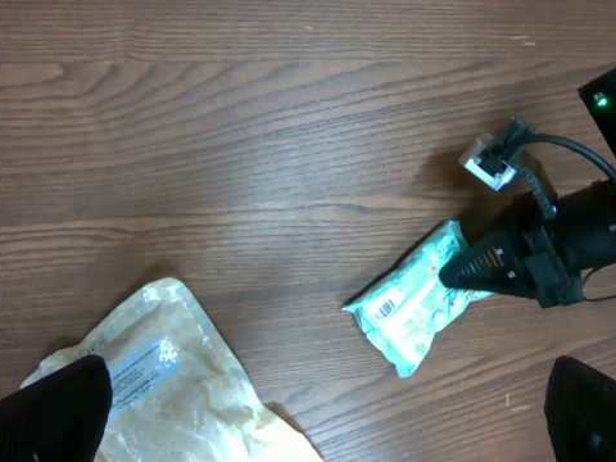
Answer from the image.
What lateral offset separates the teal packet from the gripper's fingertips? (in m)
0.073 m to the right

How much reach is still needed along the approach axis to get level with the teal packet? (in m)
0.228 m

